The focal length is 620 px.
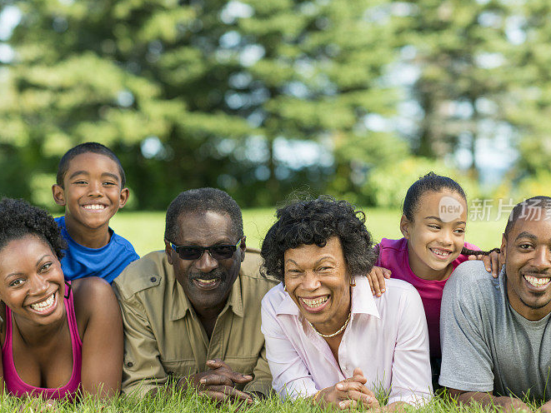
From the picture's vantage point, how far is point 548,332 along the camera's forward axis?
3.52m

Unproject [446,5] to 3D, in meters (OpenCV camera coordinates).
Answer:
(7.79, -9.17, 28.24)

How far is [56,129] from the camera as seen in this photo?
22690 millimetres

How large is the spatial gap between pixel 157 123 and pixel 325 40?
267 inches

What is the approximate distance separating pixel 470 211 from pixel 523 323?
3.14ft

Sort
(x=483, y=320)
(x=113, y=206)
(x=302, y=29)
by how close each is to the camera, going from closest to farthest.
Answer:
1. (x=483, y=320)
2. (x=113, y=206)
3. (x=302, y=29)

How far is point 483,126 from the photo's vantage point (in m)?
29.5

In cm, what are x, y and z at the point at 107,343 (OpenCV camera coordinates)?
(-104, 85, 388)

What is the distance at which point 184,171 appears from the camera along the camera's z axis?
82.4ft

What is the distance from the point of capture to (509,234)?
11.4 ft

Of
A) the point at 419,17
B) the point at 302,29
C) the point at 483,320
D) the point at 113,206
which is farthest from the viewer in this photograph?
the point at 419,17

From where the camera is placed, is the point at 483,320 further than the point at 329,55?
No

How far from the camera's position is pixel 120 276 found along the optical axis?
4195 mm

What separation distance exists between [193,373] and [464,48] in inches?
1035

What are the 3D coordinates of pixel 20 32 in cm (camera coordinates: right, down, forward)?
(-1088, -742, 2688)

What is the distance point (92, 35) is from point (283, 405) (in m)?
22.5

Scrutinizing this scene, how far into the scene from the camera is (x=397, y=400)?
358 centimetres

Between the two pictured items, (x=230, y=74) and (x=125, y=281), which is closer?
(x=125, y=281)

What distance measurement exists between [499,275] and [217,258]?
172 cm

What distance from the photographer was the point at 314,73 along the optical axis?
72.9 feet

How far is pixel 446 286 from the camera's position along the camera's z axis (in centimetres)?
384

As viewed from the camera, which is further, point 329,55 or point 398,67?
point 398,67

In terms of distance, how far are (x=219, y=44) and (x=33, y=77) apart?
695 centimetres
